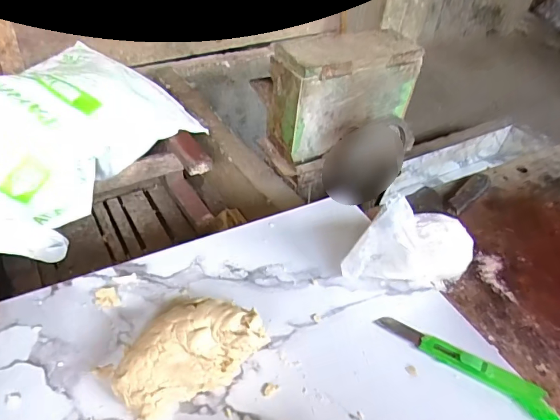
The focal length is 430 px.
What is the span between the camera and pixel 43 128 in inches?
32.94

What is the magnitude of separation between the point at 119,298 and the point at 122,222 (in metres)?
0.68

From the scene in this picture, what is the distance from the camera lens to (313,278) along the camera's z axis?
55.0cm

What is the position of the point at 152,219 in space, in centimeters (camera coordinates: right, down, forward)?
(-34.2, 2.7, 115.4)

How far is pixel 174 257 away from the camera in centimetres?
56.2

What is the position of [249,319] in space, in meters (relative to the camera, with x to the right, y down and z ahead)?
(-0.030, 0.109, 0.428)

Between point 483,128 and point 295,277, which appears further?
point 483,128

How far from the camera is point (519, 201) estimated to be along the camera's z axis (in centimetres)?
72.1

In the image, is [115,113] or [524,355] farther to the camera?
[115,113]

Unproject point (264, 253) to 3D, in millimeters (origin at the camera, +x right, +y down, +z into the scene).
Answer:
(-20, 59, 576)

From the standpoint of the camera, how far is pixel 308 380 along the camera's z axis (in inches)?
17.73

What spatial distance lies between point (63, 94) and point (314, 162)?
1.836ft

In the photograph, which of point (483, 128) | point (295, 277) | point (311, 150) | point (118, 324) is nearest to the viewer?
point (118, 324)

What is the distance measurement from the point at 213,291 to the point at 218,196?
0.72 meters

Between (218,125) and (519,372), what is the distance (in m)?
0.95

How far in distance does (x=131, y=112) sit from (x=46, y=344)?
2.060 ft

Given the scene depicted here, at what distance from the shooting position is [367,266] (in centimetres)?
54.7

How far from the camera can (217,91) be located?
164.4 centimetres

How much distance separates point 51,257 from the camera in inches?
30.76

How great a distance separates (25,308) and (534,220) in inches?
28.98

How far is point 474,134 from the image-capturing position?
218.5 cm

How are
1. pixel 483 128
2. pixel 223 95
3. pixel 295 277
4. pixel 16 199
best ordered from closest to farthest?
pixel 295 277, pixel 16 199, pixel 223 95, pixel 483 128

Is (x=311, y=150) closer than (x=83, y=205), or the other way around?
(x=83, y=205)
